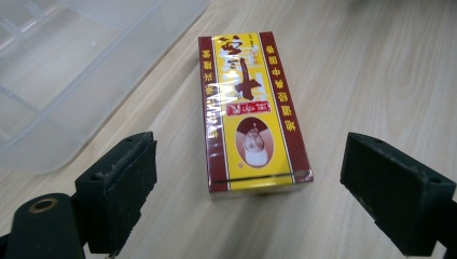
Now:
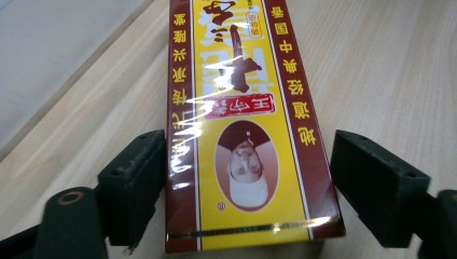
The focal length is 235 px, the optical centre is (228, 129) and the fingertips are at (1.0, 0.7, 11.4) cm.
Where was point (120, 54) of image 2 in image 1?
[160, 76]
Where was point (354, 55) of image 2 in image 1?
[322, 76]
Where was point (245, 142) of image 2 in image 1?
[252, 129]
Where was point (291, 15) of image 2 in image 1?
[279, 51]
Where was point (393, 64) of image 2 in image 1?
[349, 83]
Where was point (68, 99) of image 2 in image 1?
[126, 107]
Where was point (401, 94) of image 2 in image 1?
[353, 102]
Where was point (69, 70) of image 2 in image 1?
[128, 87]
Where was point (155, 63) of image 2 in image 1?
[186, 81]
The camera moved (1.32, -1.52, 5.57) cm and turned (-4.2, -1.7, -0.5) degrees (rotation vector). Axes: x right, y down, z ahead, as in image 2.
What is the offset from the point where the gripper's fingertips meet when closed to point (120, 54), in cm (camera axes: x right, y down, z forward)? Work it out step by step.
In image 1: (160, 76)
Lens distortion: small
With the camera's turn undone = (160, 76) rotated by (4.2, 1.7, 0.5) degrees = (167, 58)
Parallax in x = 167 − 120 = 47 px
Pixels from centre = 167 − 228 = -61 px
Depth = (focal length × move right − pixels from centre × move ahead) ÷ parallax = (235 × 1.32 − (-61) × 5.57) ÷ 47 = (310.2 − (-339.77)) ÷ 47 = 649.97 ÷ 47 = 13.8 cm
Right of the camera = (x − centre x) × depth ÷ focal length = (120 − 228) × 13.8 ÷ 235 = -6.3 cm
Down from the camera = (y − centre y) × depth ÷ focal length = (54 − 129) × 13.8 ÷ 235 = -4.4 cm
Offset = (right, down, depth) − fingertips = (-6.3, -4.4, 13.8) − (1.0, 0.7, 11.4) = (-7.3, -5.1, 2.4) cm
Would closing now pinch that exact spot? no
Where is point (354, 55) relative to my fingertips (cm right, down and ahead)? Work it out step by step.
In image 1: (322, 76)
Lens distortion: small
With the camera's turn undone = (322, 76) rotated by (4.2, 1.7, 0.5) degrees = (333, 58)
Parallax in x = 333 − 354 = -21 px
Pixels from centre = 333 − 228 = 105 px
Depth = (focal length × move right − pixels from centre × move ahead) ÷ parallax = (235 × 1.32 − 105 × 5.57) ÷ (-21) = (310.2 − 584.85) ÷ (-21) = -274.65 ÷ (-21) = 13.1 cm
Right of the camera = (x − centre x) × depth ÷ focal length = (354 − 228) × 13.1 ÷ 235 = 7.0 cm
Down from the camera = (y − centre y) × depth ÷ focal length = (55 − 129) × 13.1 ÷ 235 = -4.1 cm
Offset = (right, down, depth) − fingertips = (7.0, -4.1, 13.1) − (1.0, 0.7, 11.4) = (6.0, -4.8, 1.7) cm
Would closing now pinch that exact spot? no
